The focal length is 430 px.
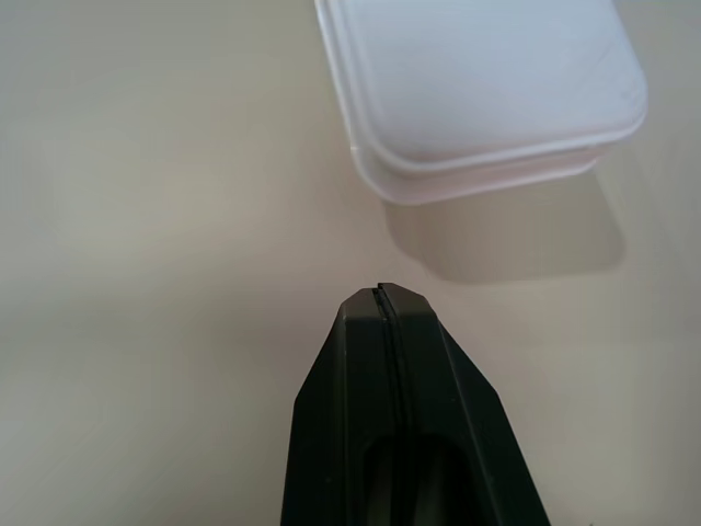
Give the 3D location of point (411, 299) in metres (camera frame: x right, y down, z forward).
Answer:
(0.012, 0.007, 0.080)

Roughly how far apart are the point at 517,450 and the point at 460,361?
0.57 inches

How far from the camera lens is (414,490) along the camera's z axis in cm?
6.2

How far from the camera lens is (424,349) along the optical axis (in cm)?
6.7

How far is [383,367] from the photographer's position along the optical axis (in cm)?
6.5

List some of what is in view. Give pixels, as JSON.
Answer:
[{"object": "white box", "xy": [482, 89]}]

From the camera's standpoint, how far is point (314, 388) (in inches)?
2.61

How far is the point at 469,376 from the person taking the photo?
2.54 inches

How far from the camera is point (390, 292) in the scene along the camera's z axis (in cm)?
8.7

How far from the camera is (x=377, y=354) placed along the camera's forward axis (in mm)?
67

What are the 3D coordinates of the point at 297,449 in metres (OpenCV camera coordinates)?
(-0.006, 0.025, 0.057)

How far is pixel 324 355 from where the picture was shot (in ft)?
0.236
